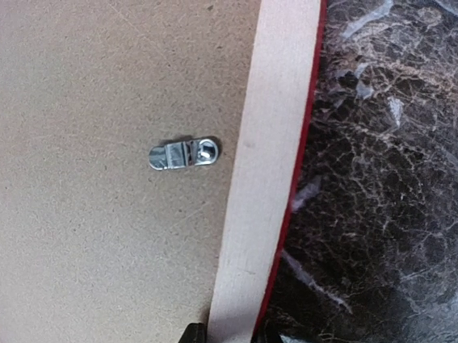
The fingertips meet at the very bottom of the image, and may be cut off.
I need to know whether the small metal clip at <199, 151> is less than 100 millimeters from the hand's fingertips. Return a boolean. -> true
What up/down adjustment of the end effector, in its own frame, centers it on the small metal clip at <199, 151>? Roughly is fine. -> Move 62 millimeters up.
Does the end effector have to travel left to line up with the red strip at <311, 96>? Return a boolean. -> false
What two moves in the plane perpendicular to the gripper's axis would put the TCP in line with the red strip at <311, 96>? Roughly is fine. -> The gripper should go 23 millimeters right and 81 millimeters up.
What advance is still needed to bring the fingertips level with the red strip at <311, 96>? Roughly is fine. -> Estimated 17 millimeters.
